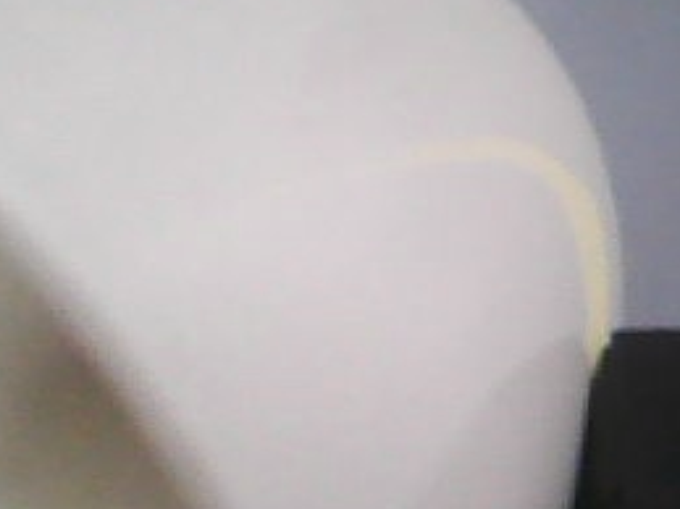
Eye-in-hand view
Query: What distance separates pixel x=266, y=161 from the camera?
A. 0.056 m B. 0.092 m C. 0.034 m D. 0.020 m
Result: B.
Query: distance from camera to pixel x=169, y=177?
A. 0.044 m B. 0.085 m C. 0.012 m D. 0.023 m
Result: B.
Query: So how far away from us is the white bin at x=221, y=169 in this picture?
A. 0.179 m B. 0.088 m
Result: B.
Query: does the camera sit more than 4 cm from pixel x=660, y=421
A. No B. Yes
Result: B.
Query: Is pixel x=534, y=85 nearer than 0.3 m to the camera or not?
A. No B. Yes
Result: B.
